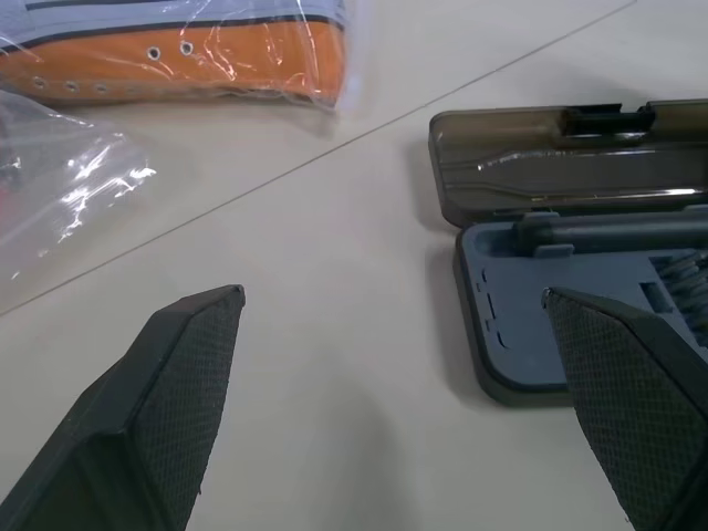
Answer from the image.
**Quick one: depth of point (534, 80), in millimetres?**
282

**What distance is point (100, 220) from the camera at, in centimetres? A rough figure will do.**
22

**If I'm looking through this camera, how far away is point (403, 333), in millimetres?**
169

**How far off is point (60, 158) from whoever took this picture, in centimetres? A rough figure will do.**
22

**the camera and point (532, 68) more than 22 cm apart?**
yes

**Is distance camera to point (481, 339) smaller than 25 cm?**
yes

